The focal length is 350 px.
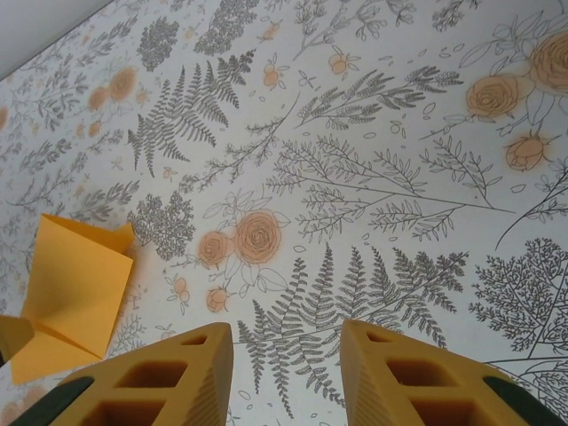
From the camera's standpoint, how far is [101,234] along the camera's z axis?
30.7 centimetres

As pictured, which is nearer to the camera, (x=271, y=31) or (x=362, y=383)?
(x=362, y=383)

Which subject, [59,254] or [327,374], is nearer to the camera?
[327,374]

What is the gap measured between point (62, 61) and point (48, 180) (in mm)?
164

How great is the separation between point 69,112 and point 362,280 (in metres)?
0.400

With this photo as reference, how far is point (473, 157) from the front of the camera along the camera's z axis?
0.659 feet

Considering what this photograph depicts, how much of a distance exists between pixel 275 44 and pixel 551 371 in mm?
281

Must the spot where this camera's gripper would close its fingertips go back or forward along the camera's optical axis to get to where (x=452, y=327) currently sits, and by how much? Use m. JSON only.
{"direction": "forward", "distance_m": 0.095}

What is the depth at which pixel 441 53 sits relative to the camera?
22.2 centimetres

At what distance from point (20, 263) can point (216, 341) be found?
0.430 m

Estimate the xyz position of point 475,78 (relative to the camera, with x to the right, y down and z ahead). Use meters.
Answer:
(0.115, -0.081, 0.209)

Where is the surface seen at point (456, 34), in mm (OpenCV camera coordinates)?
(109, -113, 220)

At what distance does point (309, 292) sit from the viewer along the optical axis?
231 millimetres

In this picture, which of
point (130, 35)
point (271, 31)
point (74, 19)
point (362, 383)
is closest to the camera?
point (362, 383)

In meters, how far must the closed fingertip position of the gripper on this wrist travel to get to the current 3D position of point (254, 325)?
0.158

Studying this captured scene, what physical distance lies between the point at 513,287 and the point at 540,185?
0.056m

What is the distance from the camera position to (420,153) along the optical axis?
0.215m

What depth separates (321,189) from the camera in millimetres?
242

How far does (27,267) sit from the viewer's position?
391mm

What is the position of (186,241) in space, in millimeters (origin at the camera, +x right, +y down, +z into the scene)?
(-81, 24, 288)

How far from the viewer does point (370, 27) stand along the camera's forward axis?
24.9 centimetres

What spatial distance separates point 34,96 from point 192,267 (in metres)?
0.379

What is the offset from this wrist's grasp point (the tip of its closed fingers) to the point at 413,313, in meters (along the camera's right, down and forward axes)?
(0.073, 0.024, 0.105)

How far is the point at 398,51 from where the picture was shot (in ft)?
0.774

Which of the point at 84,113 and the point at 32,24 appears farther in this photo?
the point at 32,24

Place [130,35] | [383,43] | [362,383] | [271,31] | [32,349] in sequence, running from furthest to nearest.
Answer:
[130,35]
[32,349]
[271,31]
[383,43]
[362,383]

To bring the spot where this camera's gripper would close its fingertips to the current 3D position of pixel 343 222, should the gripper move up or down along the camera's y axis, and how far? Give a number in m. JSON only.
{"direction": "up", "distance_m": 0.028}
